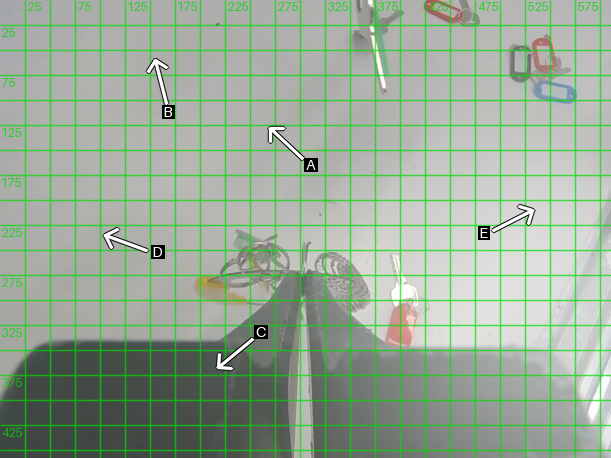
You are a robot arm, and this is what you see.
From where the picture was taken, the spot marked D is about 353 mm away.
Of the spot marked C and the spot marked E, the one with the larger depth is the spot marked E.
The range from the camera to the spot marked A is 395 mm.
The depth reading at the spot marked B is 416 mm.
